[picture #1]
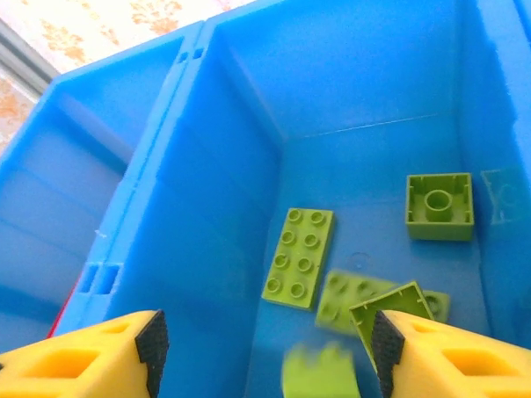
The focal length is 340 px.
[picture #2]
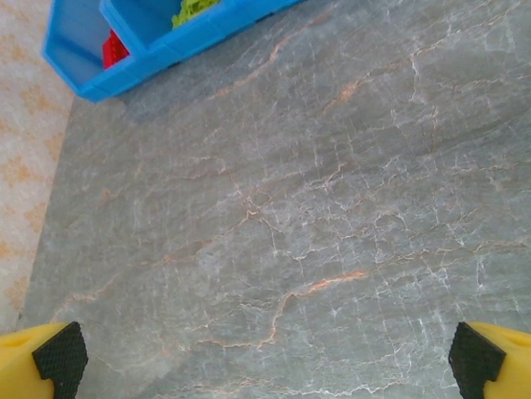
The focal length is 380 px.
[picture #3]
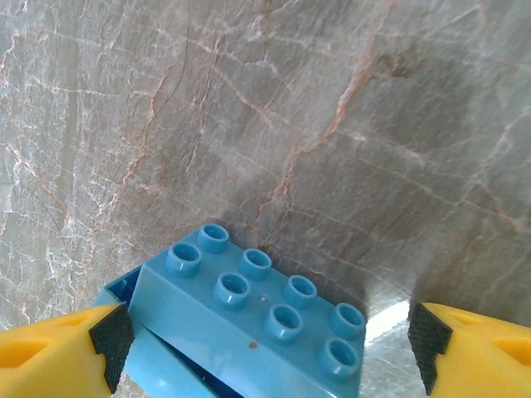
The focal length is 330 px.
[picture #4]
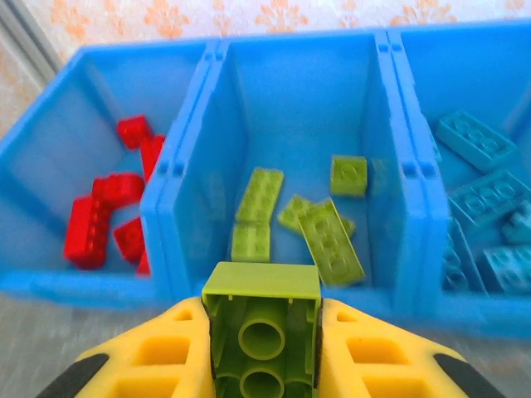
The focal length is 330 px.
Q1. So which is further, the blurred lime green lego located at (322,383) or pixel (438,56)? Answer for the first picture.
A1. Pixel (438,56)

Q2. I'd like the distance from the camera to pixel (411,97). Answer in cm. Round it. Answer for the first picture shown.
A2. 22cm

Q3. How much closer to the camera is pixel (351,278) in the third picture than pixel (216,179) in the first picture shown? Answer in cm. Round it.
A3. 9cm

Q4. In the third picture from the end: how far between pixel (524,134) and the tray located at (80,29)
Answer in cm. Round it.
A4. 59cm

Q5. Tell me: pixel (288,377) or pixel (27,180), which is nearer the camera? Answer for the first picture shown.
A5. Pixel (288,377)

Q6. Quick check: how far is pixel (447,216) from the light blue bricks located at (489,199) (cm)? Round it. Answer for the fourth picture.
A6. 14cm

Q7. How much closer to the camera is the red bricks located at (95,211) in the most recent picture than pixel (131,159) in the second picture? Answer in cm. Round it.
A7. 22cm

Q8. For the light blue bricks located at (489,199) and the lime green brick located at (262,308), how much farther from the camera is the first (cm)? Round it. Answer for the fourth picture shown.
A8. 19cm

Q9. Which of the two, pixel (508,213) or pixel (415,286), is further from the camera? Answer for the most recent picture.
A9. Pixel (508,213)

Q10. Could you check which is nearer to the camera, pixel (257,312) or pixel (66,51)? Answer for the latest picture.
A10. Pixel (257,312)

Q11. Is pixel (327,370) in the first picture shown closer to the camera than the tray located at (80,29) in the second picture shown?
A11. Yep

